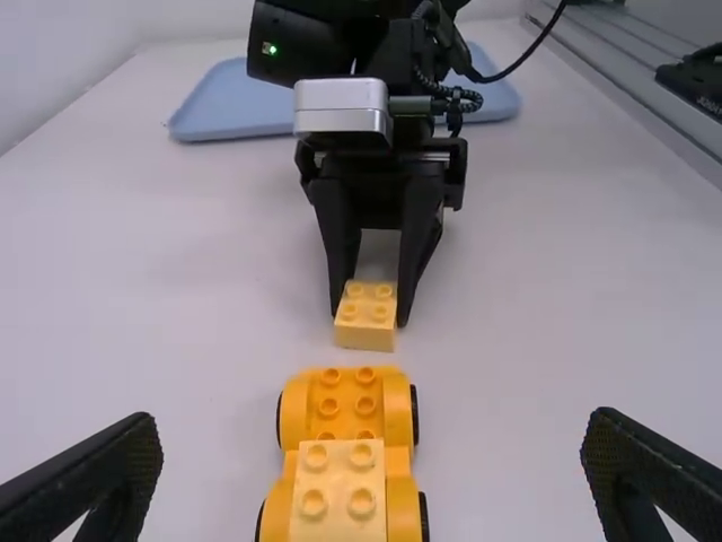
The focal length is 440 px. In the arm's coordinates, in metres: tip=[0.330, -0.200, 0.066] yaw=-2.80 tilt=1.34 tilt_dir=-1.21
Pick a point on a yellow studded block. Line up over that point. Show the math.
Yellow studded block: pixel (364, 326)
Spot straight below the gripper: below the image
Offset right in the image ≈ -0.013 m
Offset up in the image ≈ 0.112 m
Image right, in the arm's axes = (cos(yaw), sin(yaw)) = (cos(-2.80), sin(-2.80)) = (-0.942, -0.335)
Image up, in the arm's axes = (-sin(yaw), cos(yaw)) = (0.335, -0.942)
Move = offset right × image right + offset up × image up = -0.013 × (-0.942, -0.335) + 0.112 × (0.335, -0.942) = (0.050, -0.101) m
Target = tip + move = (0.330, -0.200) + (0.050, -0.101) = (0.380, -0.301) m
Length of the move = √(0.050² + (-0.101)²) = 0.113 m
Lined up to begin with (within 0.02 m)? 0.113 ≥ 0.02, so no
